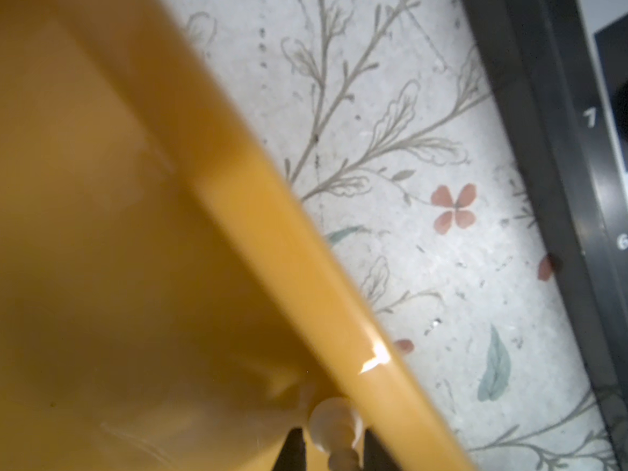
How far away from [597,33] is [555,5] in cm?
1.2

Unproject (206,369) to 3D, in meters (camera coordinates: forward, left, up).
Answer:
(0.103, 0.030, -0.035)

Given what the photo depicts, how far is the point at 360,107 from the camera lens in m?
0.090

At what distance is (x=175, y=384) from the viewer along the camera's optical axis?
103 millimetres

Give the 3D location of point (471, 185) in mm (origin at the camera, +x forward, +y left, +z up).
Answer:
(97, -43, 13)

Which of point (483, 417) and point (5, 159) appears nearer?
point (5, 159)

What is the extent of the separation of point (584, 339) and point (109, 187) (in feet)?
0.457

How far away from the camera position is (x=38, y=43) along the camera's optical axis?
3.12 inches

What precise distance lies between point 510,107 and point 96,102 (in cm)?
9.7

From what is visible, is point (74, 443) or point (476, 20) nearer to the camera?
point (476, 20)

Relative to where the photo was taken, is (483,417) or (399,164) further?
(483,417)

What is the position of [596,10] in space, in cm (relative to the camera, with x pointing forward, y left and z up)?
(7.3, -5.9, 4.4)

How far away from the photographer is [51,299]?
93mm

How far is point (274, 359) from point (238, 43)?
0.077 metres

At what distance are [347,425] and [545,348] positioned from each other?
0.225 feet

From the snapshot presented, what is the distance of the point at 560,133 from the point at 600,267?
0.036 meters

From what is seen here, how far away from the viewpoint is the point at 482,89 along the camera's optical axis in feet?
0.298

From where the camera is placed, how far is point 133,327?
98mm

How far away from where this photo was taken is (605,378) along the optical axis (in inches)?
4.21

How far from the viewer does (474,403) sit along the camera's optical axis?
11.5 cm

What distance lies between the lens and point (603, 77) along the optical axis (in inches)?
3.01
